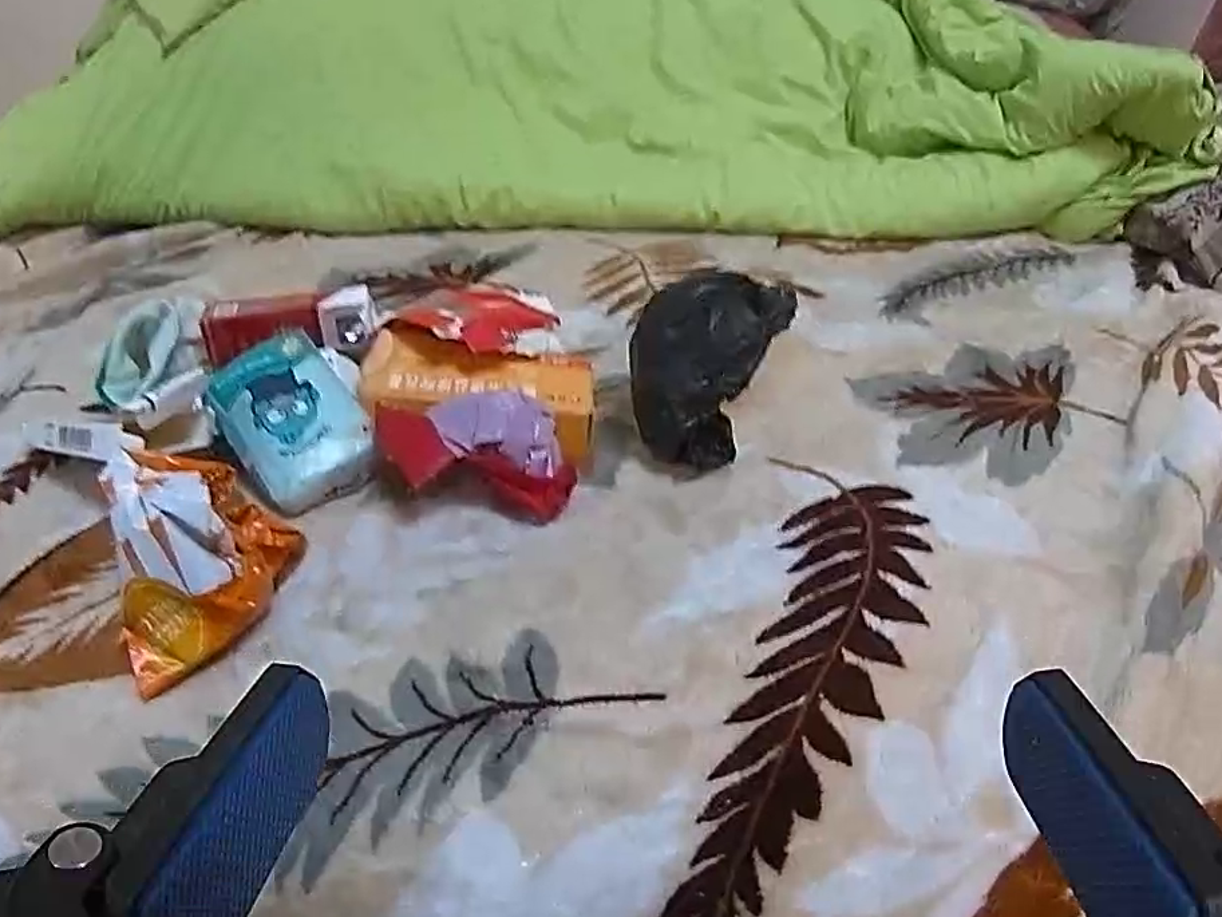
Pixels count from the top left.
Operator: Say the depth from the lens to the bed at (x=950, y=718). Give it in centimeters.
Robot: 22.8 centimeters.
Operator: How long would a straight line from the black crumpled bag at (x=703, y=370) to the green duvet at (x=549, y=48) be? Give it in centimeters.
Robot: 47.1 centimeters.
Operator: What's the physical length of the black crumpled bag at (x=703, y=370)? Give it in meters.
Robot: 0.086 meters.
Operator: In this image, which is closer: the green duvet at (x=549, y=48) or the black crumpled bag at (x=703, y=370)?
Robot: The black crumpled bag.
